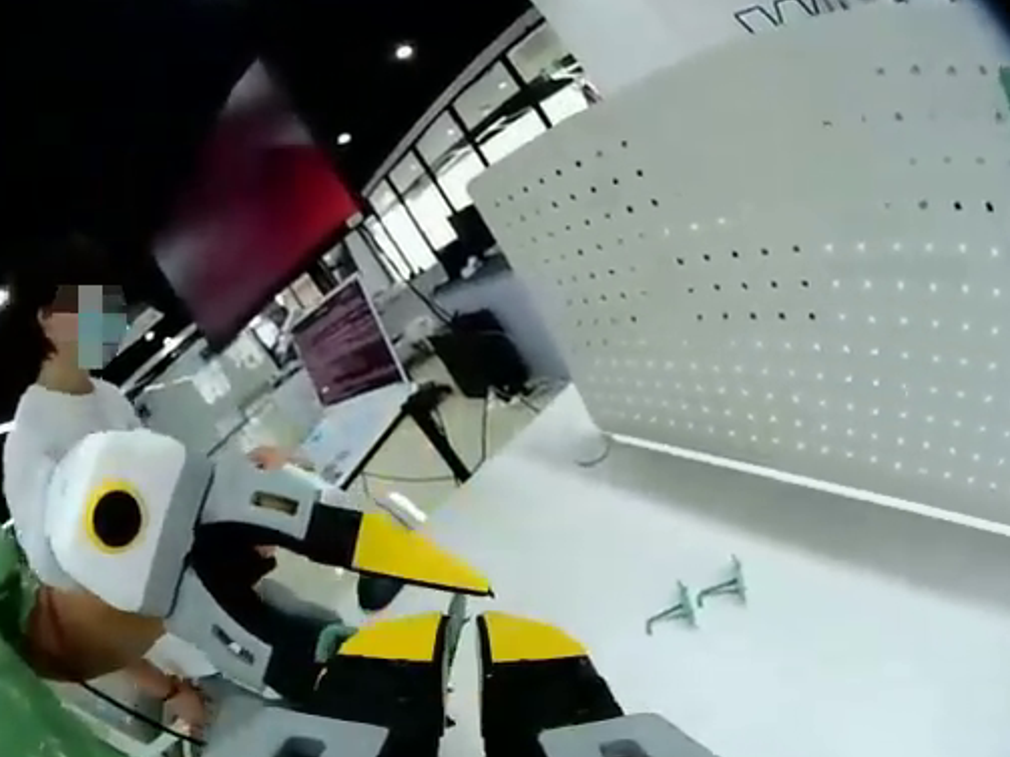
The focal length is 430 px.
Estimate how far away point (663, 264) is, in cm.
30.7
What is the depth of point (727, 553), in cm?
31.3
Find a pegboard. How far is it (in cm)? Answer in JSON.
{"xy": [802, 260], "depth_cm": 20.1}
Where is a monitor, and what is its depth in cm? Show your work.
Location: (342, 342)
Edge pixels: (321, 301), (365, 392)
Size in the image = √((365 - 321)² + (392 - 301)²) = 101 px
True size ≈ 21.6 cm
Depth = focal length × true size / size in the image = 430 × 21.6 / 101 = 92.0 cm
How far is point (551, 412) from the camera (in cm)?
69.6
